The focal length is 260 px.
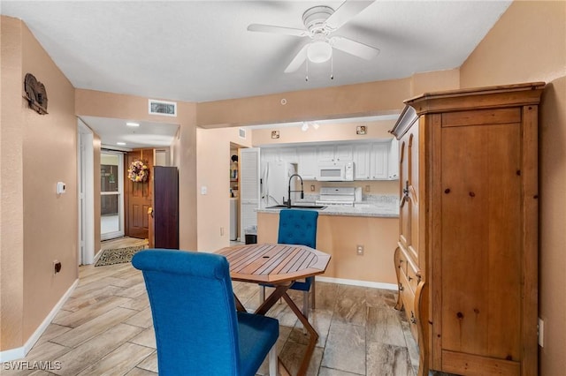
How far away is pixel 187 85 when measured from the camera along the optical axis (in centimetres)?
319

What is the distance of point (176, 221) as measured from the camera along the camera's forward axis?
12.9 ft

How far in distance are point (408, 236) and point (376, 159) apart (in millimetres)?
3341

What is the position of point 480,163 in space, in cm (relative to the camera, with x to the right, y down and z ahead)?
(112, -14, 147)

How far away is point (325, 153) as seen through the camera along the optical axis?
218 inches

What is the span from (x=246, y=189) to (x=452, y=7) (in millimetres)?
4535

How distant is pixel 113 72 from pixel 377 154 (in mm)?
4463

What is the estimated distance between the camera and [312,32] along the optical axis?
5.66 ft

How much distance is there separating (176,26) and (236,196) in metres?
4.39

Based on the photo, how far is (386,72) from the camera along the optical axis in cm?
284

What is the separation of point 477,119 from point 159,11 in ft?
7.14

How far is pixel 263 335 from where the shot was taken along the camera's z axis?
139 centimetres

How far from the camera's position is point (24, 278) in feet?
6.60

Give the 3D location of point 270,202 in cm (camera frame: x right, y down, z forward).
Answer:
(-27, 31, 553)

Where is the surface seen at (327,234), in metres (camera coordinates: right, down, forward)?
(0.61, 0.63, 3.51)

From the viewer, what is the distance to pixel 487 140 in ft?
4.80

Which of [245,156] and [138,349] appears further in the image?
[245,156]

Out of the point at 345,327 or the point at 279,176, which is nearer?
the point at 345,327

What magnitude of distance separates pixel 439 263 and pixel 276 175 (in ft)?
13.6

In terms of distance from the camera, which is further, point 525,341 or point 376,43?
point 376,43

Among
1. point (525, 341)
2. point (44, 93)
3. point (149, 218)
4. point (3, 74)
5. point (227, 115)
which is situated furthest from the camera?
point (149, 218)

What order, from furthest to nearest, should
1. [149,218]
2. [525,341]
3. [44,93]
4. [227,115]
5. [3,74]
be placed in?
[149,218]
[227,115]
[44,93]
[3,74]
[525,341]

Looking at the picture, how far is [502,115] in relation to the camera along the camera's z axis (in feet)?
4.72
